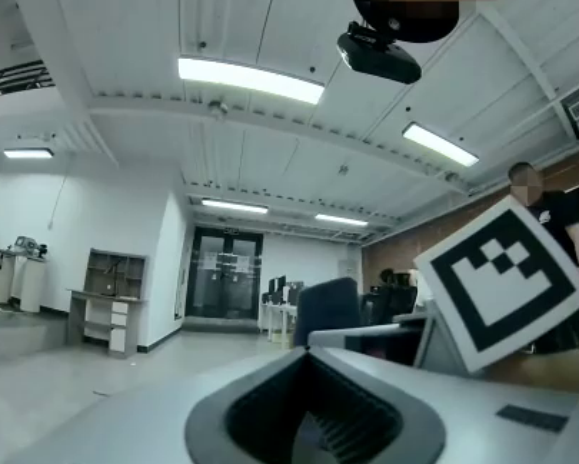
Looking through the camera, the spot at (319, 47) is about 1.584 meters away.
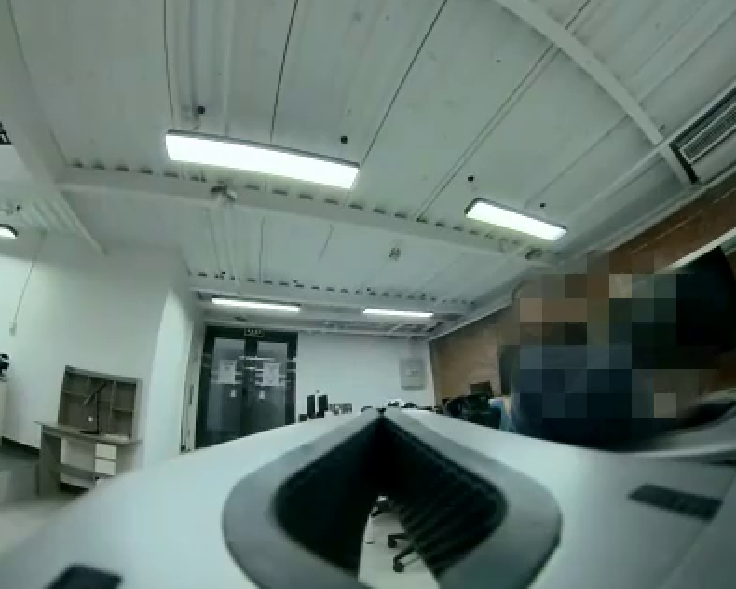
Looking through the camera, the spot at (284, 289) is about 4.269 meters away.
